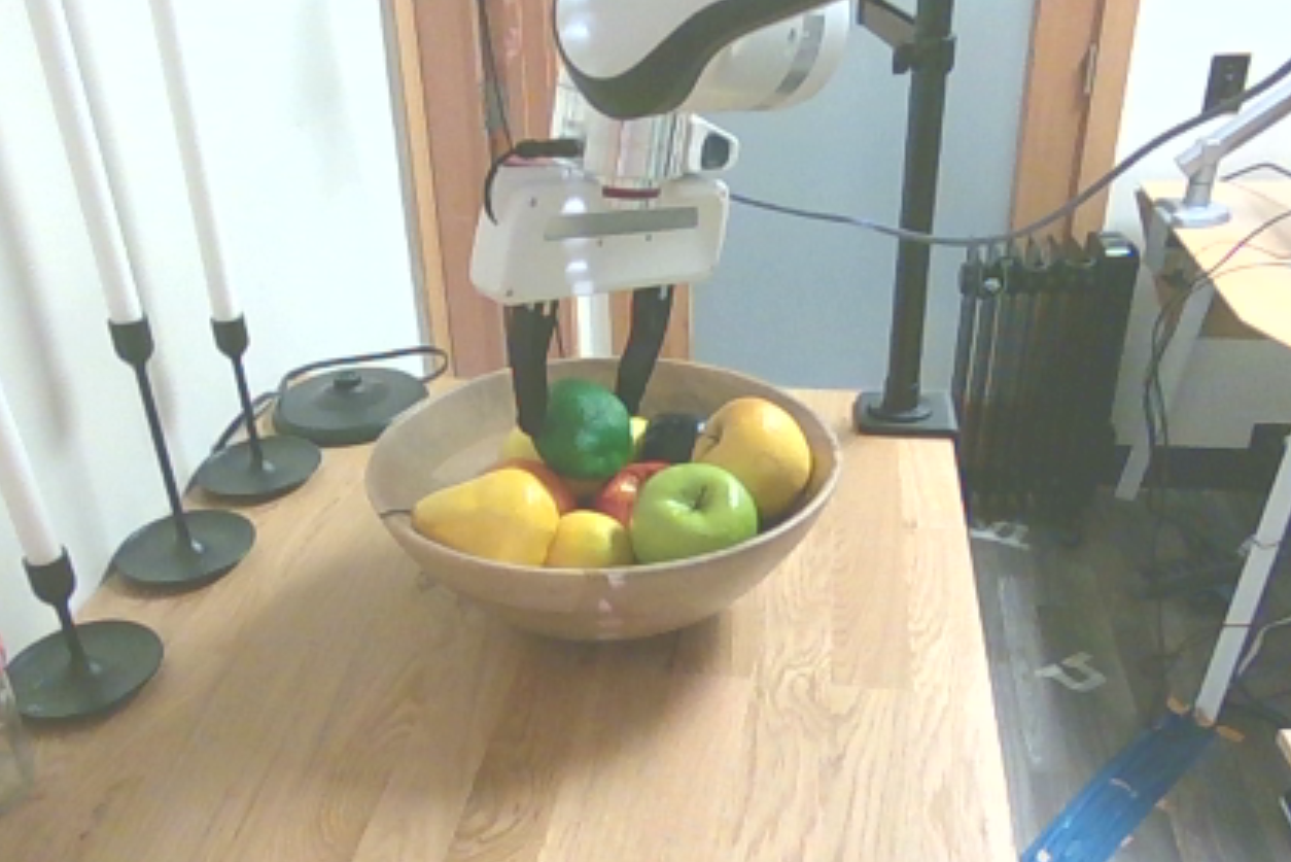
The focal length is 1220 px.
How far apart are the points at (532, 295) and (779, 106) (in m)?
0.18
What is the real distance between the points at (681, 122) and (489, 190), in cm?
12.7
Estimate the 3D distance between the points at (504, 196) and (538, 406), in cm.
14.5
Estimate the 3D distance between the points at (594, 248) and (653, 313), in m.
0.09
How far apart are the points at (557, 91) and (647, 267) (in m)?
0.13
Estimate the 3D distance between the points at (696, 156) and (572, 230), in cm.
9.4
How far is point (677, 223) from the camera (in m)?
0.82
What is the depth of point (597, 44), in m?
0.60
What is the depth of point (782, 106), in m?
0.69
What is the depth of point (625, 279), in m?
0.80
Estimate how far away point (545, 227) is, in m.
0.74
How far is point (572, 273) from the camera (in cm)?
76.7
